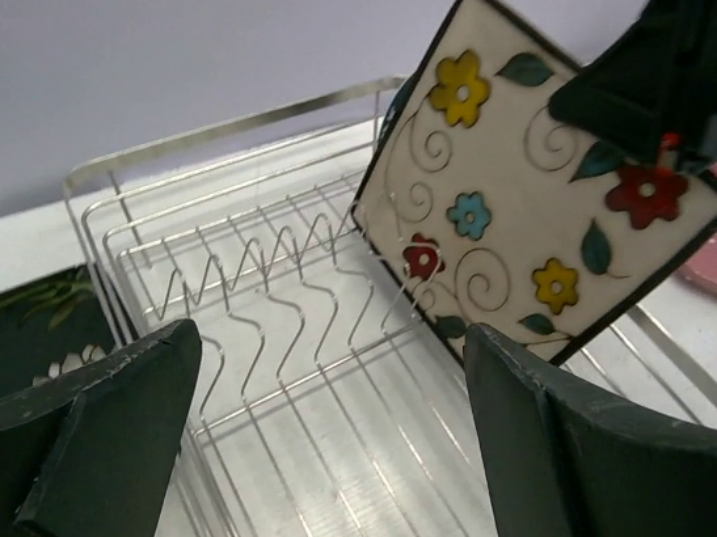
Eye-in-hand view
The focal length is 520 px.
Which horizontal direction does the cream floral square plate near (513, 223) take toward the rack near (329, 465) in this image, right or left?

left

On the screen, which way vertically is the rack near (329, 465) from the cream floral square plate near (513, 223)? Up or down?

down

